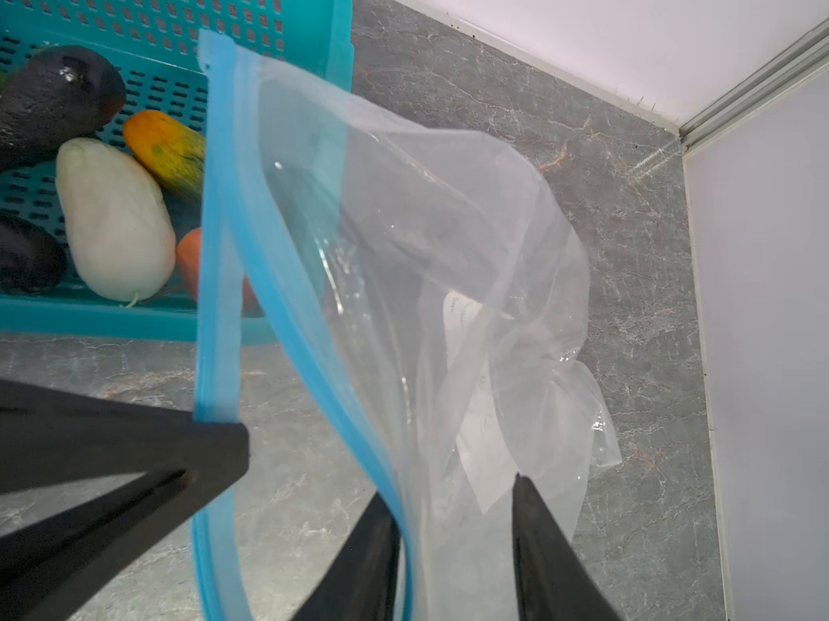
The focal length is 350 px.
If you counted objects on each side of the photo's vertical midline, which side's count, right or left, would include the teal basket near (145,33)?
A) right
B) left
B) left
Tapping the teal basket near (145,33) on its left edge sends it which way, toward the centre or away from the centre of the image?
A) away from the centre
B) toward the centre
B) toward the centre
